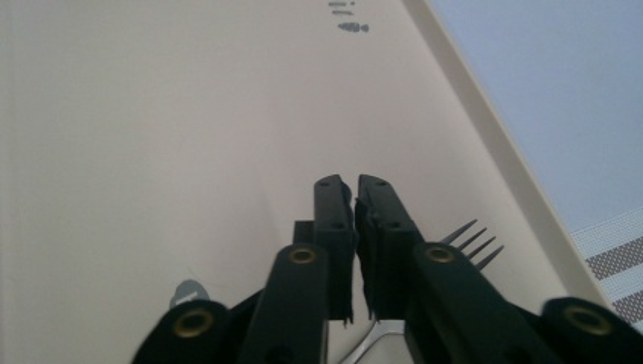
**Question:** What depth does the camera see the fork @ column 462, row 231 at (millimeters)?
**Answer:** About 172 mm.

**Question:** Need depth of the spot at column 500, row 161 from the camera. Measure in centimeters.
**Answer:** About 18.3 cm.

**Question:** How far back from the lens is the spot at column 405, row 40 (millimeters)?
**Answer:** About 216 mm.

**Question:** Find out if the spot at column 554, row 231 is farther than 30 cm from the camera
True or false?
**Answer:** False.

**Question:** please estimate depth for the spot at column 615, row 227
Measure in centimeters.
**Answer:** About 18.2 cm.

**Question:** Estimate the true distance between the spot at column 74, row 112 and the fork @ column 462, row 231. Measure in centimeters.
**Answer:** About 22.2 cm.

